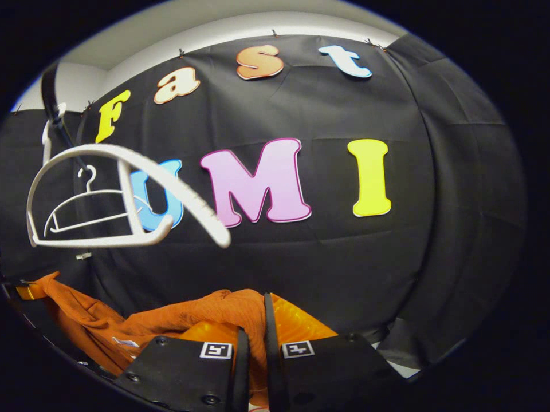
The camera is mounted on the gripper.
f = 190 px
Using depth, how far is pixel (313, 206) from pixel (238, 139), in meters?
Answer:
0.364
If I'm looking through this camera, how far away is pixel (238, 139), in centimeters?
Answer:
58.7
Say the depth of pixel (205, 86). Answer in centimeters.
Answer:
56.4
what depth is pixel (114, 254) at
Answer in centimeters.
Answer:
66.4
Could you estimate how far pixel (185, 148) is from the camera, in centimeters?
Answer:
60.2
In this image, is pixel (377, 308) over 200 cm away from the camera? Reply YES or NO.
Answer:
NO
